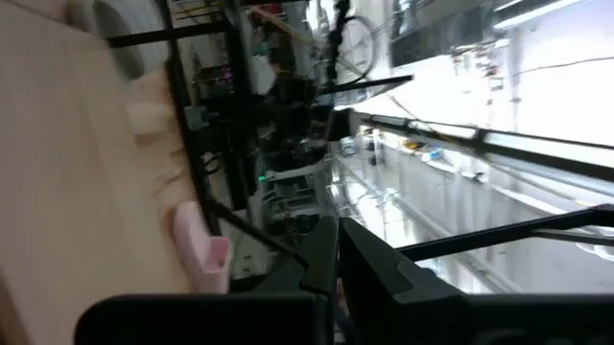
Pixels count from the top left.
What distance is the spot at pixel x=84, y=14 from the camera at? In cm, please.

It's about 35.4 cm away.

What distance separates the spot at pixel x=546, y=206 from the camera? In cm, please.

Its depth is about 266.3 cm.

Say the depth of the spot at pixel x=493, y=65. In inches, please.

Its depth is about 109.7 in.

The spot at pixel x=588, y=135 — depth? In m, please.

Roughly 2.167 m.

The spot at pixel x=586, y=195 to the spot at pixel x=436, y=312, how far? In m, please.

Around 2.980 m, point to point.

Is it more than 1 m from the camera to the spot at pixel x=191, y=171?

no

